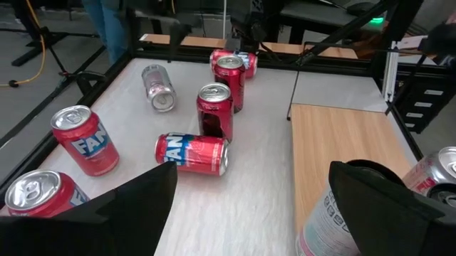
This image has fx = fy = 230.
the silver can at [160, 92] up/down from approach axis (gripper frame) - down 3.9 centimeters
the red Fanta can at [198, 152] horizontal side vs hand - left
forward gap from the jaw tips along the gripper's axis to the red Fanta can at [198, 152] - 24.9 centimeters
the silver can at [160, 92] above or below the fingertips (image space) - above
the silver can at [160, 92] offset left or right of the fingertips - left 16.2 centimeters
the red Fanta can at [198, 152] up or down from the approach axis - down
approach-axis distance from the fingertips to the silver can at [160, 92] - 39.9 centimeters
